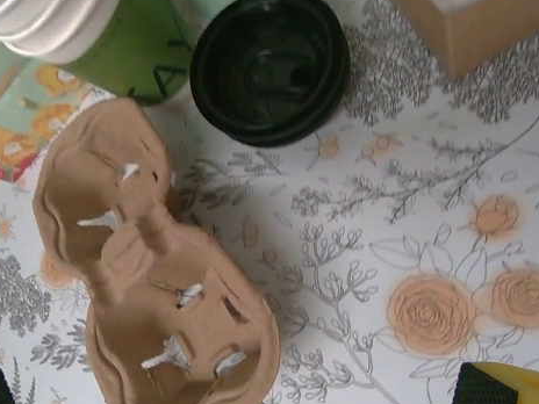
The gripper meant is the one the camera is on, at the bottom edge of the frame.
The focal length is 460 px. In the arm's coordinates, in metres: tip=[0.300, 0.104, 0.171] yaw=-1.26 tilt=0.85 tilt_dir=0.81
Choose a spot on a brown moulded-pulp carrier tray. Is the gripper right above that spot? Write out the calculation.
Brown moulded-pulp carrier tray: at (158, 308)
Spot straight below the gripper: (383, 359)
Gap right in the image ≈ -0.132 m
Gap up in the image ≈ 0.032 m
Image right, in the arm's axes = (cos(yaw), sin(yaw)) = (cos(-1.26), sin(-1.26)) = (0.306, -0.952)
Image up, in the arm's axes = (-sin(yaw), cos(yaw)) = (0.952, 0.306)
Move = gap right * image right + gap up * image up = -0.132 * (0.306, -0.952) + 0.032 * (0.952, 0.306) = (-0.010, 0.135) m
New position = tip + move = (0.300, 0.104) + (-0.010, 0.135) = (0.290, 0.239) m
Distance to move = sqrt((-0.010)^2 + 0.135^2) = 0.135 m
Lined up (within 0.02 m)? 0.135 >= 0.02, so no
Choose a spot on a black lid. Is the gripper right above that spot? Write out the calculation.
Black lid: at (270, 64)
Spot straight below the gripper: (383, 359)
Gap right in the image ≈ -0.043 m
Gap up in the image ≈ 0.168 m
Image right, in the arm's axes = (cos(yaw), sin(yaw)) = (cos(-1.26), sin(-1.26)) = (0.306, -0.952)
Image up, in the arm's axes = (-sin(yaw), cos(yaw)) = (0.952, 0.306)
Move = gap right * image right + gap up * image up = -0.043 * (0.306, -0.952) + 0.168 * (0.952, 0.306) = (0.147, 0.092) m
New position = tip + move = (0.300, 0.104) + (0.147, 0.092) = (0.447, 0.196) m
Distance to move = sqrt(0.147^2 + 0.092^2) = 0.173 m
Lined up (within 0.02 m)? 0.173 >= 0.02, so no
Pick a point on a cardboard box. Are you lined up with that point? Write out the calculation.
Cardboard box: at (481, 23)
Spot straight below the gripper: (383, 359)
Gap right in the image ≈ 0.066 m
Gap up in the image ≈ 0.148 m
Image right, in the arm's axes = (cos(yaw), sin(yaw)) = (cos(-1.26), sin(-1.26)) = (0.306, -0.952)
Image up, in the arm's axes = (-sin(yaw), cos(yaw)) = (0.952, 0.306)
Move = gap right * image right + gap up * image up = 0.066 * (0.306, -0.952) + 0.148 * (0.952, 0.306) = (0.161, -0.018) m
New position = tip + move = (0.300, 0.104) + (0.161, -0.018) = (0.461, 0.086) m
Distance to move = sqrt(0.161^2 + (-0.018)^2) = 0.162 m
Lined up (within 0.02 m)? 0.162 >= 0.02, so no
